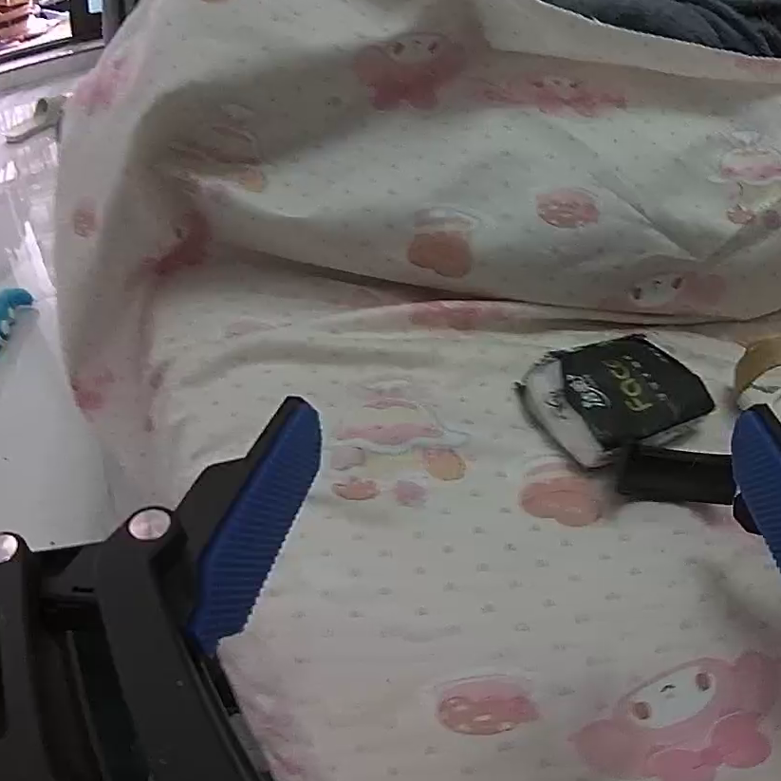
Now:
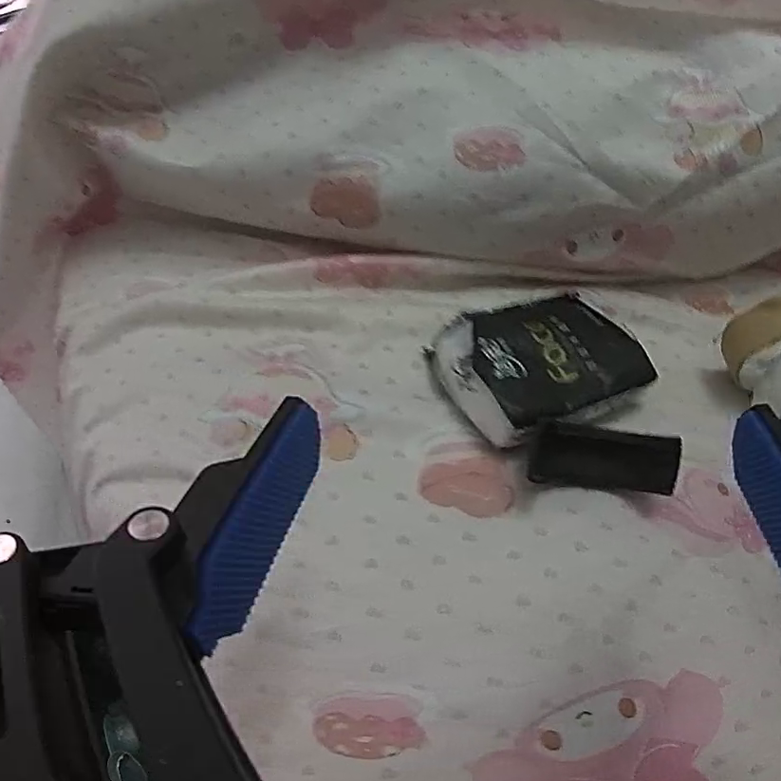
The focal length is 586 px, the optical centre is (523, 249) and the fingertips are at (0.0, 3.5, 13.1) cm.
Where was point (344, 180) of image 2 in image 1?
[440, 234]
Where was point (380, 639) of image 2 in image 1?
[494, 631]
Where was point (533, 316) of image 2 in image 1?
[610, 354]
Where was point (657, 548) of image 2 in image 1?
[721, 550]
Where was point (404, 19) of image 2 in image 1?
[482, 84]
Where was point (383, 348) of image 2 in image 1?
[479, 384]
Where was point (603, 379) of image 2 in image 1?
[672, 408]
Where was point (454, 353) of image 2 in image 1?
[545, 387]
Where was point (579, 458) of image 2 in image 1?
[656, 475]
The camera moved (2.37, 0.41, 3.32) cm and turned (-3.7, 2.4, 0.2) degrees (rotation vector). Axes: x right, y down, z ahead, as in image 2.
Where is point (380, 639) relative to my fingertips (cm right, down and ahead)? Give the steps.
Same point in image 1: (494, 631)
Lens distortion: too large to triangulate
Depth by eye ≈ 13.0 cm
Right of the camera ≈ -3.9 cm
Down from the camera ≈ 10.6 cm
From the fingertips = (right, down, depth) − fingertips = (-3.9, 10.6, 13.0) − (0.0, 3.5, 13.1) = (-3.9, 7.1, -0.1) cm
Between the fingers? no
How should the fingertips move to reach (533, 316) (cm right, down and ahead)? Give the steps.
Same point in image 1: (610, 354)
Lens distortion: small
Corrected for the turn = (610, 354) rotated by (3.7, -2.4, -0.2) degrees = (585, 315)
Parallax in x = 585 − 533 = 52 px
Pixels from centre = 585 − 523 = 62 px
Depth = (focal length × move right − pixels from centre × move ahead) ÷ parallax = (586 × 2.37 − 62 × 3.32) ÷ 52 = (1388.82 − 205.84) ÷ 52 = 1182.98 ÷ 52 = 22.7 cm
Right of the camera = (x − centre x) × depth ÷ focal length = (533 − 523) × 22.7 ÷ 586 = 0.4 cm
Down from the camera = (y − centre y) × depth ÷ focal length = (316 − 249) × 22.7 ÷ 586 = 2.6 cm
From the fingertips = (right, down, depth) − fingertips = (0.4, 2.6, 22.7) − (0.0, 3.5, 13.1) = (0.4, -0.9, 9.6) cm
Between the fingers? no
